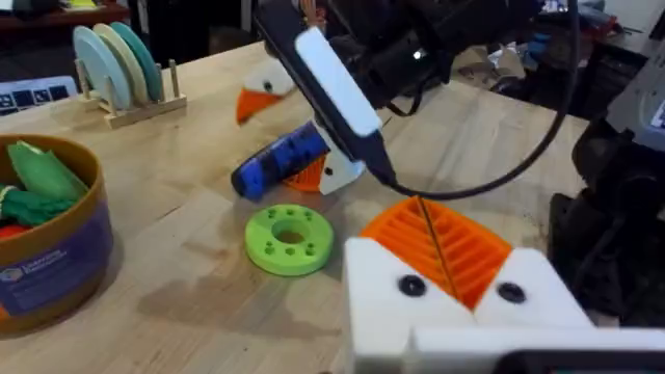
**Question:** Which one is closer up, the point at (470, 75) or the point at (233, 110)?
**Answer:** point at (233, 110)

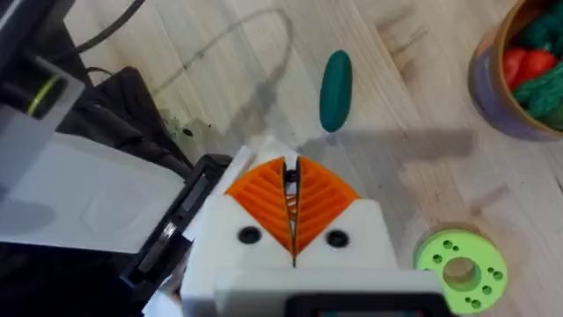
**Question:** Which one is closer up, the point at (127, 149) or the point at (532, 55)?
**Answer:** point at (127, 149)

